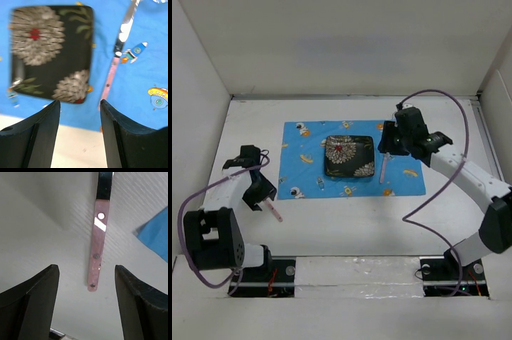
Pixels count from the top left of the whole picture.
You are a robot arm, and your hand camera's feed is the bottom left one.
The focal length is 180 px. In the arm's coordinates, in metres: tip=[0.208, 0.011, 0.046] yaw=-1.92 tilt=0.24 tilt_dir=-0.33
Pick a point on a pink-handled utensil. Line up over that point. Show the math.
Pink-handled utensil: at (98, 240)
Spot straight below the gripper: (86, 241)
Gap right in the image ≈ 0.011 m
Gap up in the image ≈ 0.004 m
Image right, in the arm's axes = (cos(yaw), sin(yaw)) = (cos(-1.92), sin(-1.92)) = (-0.342, -0.940)
Image up, in the arm's axes = (-sin(yaw), cos(yaw)) = (0.940, -0.342)
Move = gap right · image right + gap up · image up = 0.011 · (-0.342, -0.940) + 0.004 · (0.940, -0.342) = (0.000, -0.012) m
Target = tip + move = (0.208, 0.011) + (0.000, -0.012) = (0.208, -0.001) m
Length of the move = √(0.000² + (-0.012)²) = 0.012 m
Lined up to begin with (within 0.02 m)? 0.012 < 0.02, so yes
